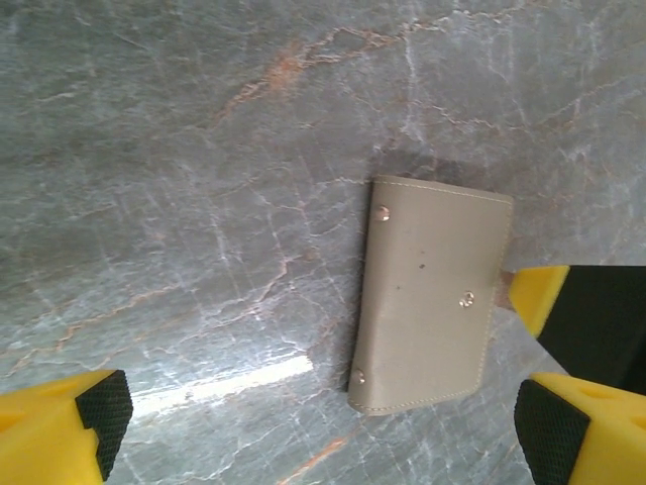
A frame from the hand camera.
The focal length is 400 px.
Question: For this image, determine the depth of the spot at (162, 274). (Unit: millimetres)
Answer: 138 millimetres.

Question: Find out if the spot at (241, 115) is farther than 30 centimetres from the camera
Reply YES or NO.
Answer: NO.

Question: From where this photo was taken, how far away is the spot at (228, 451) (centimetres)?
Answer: 16.2 centimetres.

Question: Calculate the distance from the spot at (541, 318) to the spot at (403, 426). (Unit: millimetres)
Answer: 93 millimetres.

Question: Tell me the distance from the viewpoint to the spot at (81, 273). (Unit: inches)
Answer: 4.9 inches.

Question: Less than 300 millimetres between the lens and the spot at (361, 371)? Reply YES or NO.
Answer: YES.

